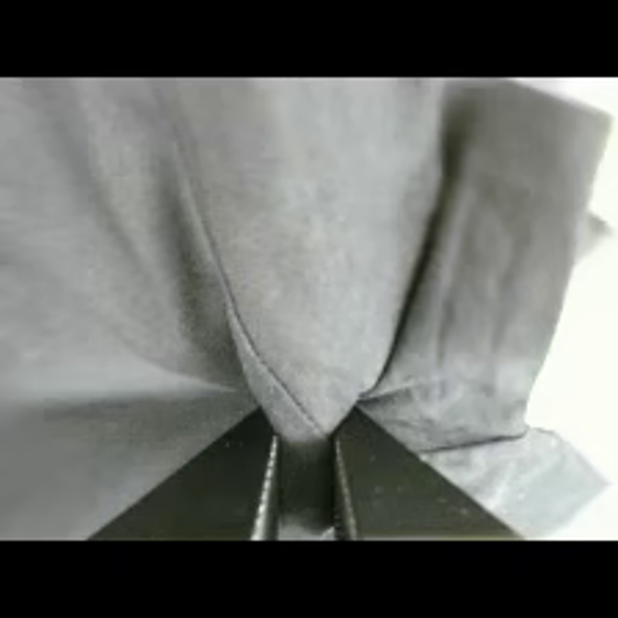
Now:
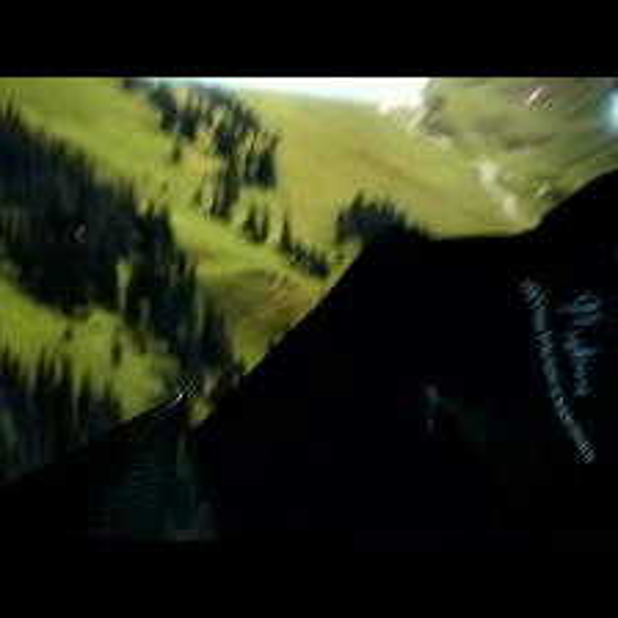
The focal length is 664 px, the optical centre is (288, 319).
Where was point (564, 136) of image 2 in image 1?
out of view
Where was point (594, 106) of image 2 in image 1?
out of view
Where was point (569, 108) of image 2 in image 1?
out of view
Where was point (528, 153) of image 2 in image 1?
out of view
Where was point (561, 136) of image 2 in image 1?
out of view
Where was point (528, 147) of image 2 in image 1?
out of view
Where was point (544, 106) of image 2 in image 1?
out of view
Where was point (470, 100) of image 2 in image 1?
out of view
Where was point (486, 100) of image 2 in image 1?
out of view
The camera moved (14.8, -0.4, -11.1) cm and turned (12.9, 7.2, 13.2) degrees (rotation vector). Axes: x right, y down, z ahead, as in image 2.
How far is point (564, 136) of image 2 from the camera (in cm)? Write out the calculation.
Match in image 1: out of view, so can't triangulate
Depth ≈ 51.9 cm
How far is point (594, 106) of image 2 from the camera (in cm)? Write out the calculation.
Match in image 1: out of view, so can't triangulate
Depth ≈ 52.6 cm
